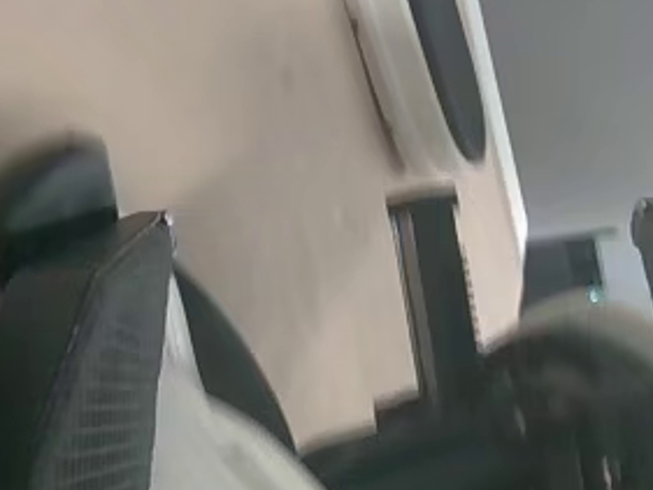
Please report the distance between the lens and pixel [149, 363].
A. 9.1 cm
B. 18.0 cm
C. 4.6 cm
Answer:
A
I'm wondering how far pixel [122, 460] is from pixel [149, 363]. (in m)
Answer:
0.014 m
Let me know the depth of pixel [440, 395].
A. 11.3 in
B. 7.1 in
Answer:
B
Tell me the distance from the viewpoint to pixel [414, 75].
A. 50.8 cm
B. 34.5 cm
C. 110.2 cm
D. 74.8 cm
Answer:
B
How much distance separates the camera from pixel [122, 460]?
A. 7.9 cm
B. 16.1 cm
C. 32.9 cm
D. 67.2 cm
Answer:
A
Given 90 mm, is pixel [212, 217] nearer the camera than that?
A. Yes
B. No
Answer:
B
